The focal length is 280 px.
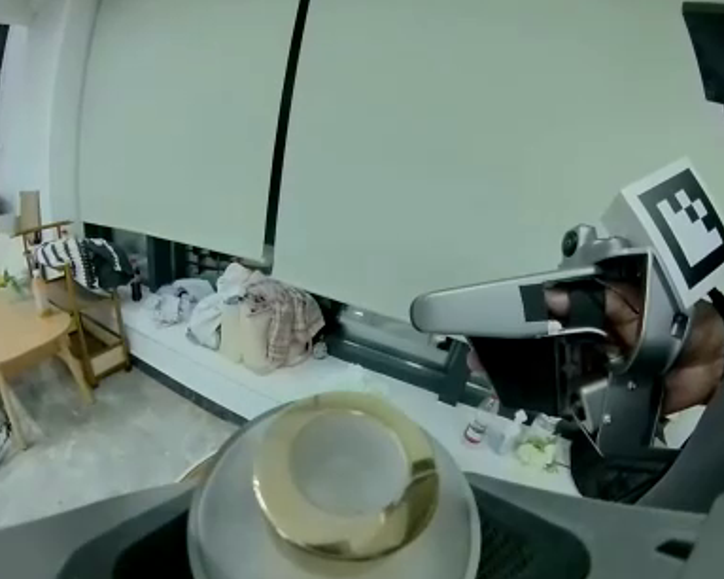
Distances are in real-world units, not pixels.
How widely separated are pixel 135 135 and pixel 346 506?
6.228 feet

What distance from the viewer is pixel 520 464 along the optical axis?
80.6cm

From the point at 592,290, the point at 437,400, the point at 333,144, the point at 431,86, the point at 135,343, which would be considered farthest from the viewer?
the point at 135,343

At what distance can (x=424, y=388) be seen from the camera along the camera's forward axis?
1128mm

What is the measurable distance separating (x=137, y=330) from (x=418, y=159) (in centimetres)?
151.0

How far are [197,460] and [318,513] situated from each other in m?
1.27

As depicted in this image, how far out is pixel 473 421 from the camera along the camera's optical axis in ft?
2.73

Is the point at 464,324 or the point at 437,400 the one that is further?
the point at 437,400

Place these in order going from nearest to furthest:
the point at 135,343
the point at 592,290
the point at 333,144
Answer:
the point at 592,290 < the point at 333,144 < the point at 135,343

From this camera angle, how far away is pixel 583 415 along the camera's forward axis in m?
0.13

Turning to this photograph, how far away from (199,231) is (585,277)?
1.40m

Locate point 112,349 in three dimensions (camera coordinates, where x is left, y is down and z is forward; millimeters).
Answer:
(1366, 279, 1217)

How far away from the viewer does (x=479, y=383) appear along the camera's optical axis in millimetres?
1139

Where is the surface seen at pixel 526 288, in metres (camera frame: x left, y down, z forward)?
(-0.083, -0.002, 0.137)

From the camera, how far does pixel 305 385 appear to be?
3.340 ft

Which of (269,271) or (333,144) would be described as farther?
(269,271)

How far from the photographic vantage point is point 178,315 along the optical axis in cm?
121.2

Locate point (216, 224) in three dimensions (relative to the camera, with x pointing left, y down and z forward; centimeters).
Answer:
(62.6, -30.2, 116.6)

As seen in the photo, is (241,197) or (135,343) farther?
(135,343)

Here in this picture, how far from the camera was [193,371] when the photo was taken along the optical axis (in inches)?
45.59

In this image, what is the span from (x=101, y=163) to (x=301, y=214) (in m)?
1.51

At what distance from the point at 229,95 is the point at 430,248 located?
100.5cm

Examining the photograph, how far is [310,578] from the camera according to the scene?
52 mm
